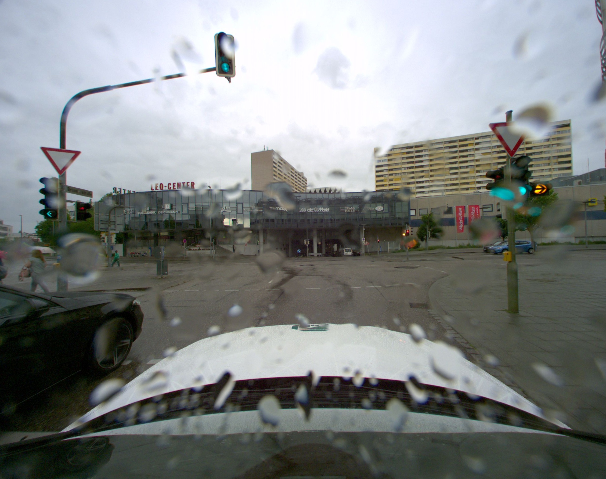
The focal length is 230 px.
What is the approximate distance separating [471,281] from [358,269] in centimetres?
623

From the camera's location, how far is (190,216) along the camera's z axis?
123 ft

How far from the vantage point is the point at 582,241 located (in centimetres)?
3570

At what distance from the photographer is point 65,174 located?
6.25 meters

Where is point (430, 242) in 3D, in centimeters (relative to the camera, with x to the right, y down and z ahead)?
(2697, 91, 4953)

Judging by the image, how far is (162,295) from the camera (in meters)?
7.13

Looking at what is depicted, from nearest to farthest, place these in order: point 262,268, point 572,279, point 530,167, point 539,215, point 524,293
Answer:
point 530,167 < point 524,293 < point 572,279 < point 262,268 < point 539,215

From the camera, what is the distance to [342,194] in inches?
1816

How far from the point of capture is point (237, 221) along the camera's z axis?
1635 inches

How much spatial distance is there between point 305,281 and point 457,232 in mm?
43287

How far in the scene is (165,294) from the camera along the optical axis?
7314mm

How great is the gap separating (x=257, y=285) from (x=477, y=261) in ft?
54.6

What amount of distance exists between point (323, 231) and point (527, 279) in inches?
1889

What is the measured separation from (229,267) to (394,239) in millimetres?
42793

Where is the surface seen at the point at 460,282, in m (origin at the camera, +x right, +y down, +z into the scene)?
(5.38, 1.55, 7.98)

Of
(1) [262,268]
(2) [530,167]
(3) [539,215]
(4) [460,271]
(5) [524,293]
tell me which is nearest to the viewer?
(2) [530,167]

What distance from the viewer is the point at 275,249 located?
51093 millimetres

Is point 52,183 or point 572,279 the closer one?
point 52,183

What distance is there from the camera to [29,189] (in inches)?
234

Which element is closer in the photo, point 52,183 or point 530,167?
point 530,167

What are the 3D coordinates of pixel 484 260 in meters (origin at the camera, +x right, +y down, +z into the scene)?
(13.43, 1.68, 17.23)

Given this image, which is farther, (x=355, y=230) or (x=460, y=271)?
(x=355, y=230)

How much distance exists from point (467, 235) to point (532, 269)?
42.9 m
